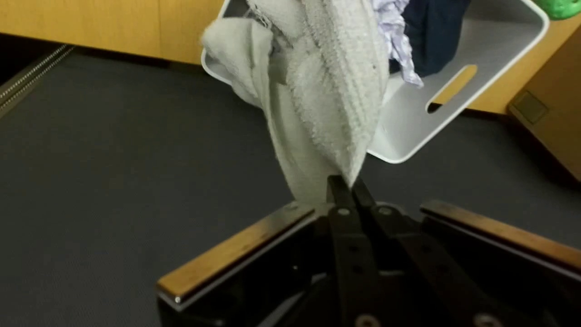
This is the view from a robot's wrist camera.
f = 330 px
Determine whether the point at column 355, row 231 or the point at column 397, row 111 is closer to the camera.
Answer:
point at column 355, row 231
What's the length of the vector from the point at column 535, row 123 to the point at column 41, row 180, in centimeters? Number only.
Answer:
81.1
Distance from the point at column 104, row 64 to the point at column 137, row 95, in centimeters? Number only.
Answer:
10.5
